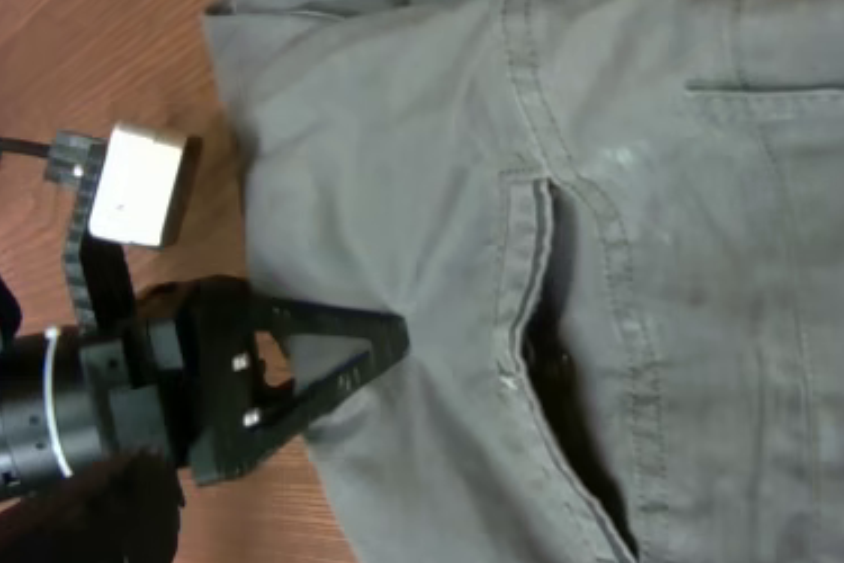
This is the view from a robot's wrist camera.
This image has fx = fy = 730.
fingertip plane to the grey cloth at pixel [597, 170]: 5.5in
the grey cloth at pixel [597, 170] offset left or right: right 0.9in
